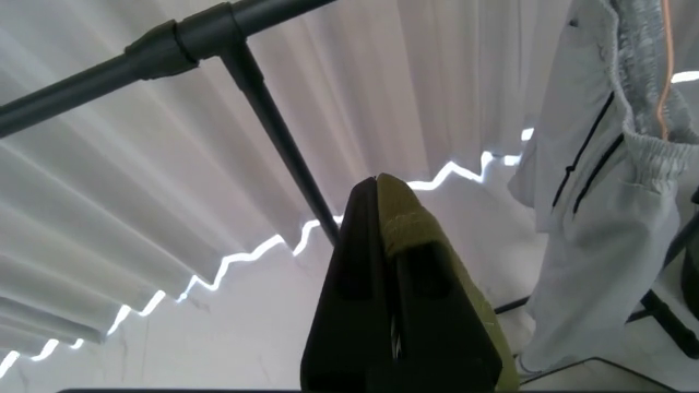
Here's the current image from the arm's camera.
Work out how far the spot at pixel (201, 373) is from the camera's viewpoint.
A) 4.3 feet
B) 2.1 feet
A) 4.3 feet
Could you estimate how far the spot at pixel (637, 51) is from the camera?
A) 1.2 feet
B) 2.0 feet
A) 1.2 feet
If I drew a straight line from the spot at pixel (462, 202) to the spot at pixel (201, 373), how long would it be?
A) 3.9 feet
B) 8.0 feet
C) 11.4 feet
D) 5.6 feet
A) 3.9 feet
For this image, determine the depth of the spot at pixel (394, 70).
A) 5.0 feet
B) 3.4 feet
B) 3.4 feet
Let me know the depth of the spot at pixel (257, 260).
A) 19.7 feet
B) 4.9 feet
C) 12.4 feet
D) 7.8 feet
B) 4.9 feet
